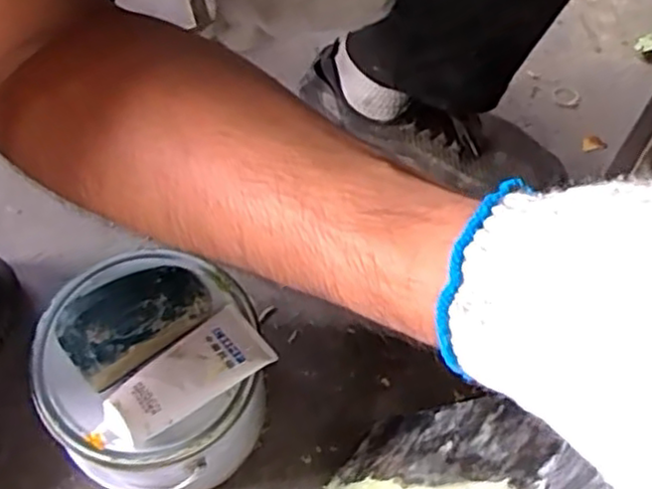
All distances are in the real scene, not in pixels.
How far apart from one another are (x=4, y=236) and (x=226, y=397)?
13.20 inches

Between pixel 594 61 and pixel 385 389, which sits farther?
pixel 594 61

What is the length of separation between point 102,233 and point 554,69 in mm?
510

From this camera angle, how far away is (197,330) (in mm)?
473

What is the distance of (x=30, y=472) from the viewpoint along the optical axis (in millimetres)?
585

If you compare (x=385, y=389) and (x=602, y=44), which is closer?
(x=385, y=389)

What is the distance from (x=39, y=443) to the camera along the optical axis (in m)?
0.593

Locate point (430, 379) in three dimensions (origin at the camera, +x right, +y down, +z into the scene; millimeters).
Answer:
(94, 121, 638)

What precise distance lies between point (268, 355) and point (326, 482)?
0.540ft

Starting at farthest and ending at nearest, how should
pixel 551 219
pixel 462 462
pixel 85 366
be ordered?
pixel 85 366 → pixel 462 462 → pixel 551 219

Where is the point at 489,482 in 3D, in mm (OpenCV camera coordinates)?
(78, 114, 339)

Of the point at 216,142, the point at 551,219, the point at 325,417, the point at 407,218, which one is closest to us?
the point at 551,219

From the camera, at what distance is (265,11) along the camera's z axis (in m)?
0.330

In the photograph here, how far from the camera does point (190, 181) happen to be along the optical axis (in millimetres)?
229

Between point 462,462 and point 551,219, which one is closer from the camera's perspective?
point 551,219

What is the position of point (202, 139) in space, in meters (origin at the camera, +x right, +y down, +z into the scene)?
(-0.041, -0.034, 0.230)

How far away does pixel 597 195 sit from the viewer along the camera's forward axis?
0.154 metres

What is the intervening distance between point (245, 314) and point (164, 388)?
7.8 cm

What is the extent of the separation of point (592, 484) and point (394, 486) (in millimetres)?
216

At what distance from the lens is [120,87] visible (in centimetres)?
25.1

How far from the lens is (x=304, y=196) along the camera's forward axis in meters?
0.203

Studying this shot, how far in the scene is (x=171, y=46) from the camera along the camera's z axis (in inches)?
10.68

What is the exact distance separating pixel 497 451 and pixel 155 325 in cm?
24.4
